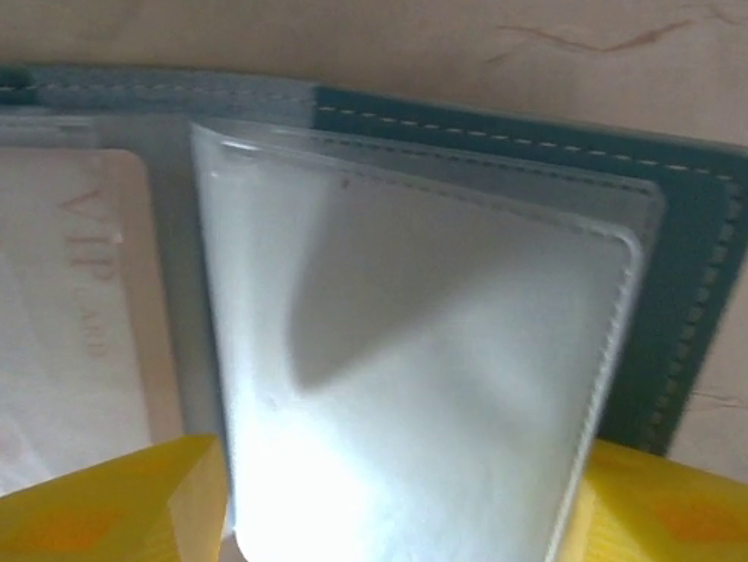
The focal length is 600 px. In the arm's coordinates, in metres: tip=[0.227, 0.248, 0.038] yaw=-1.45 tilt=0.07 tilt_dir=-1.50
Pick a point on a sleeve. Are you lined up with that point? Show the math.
Sleeve: at (422, 389)
Spot straight below the gripper: (378, 464)
Error right in the image: about 0.006 m
Error up in the image: about 0.016 m
Image right, in the arm's axes = (cos(yaw), sin(yaw)) = (cos(-1.45), sin(-1.45)) = (0.121, -0.993)
Image up, in the arm's axes = (-sin(yaw), cos(yaw)) = (0.993, 0.121)
Move = error right * image right + error up * image up = 0.006 * (0.121, -0.993) + 0.016 * (0.993, 0.121) = (0.017, -0.004) m
Target = tip + move = (0.227, 0.248) + (0.017, -0.004) = (0.244, 0.244) m
Distance to move = sqrt(0.017^2 + (-0.004)^2) = 0.017 m
Lined up (within 0.02 m)? 0.017 < 0.02, so yes
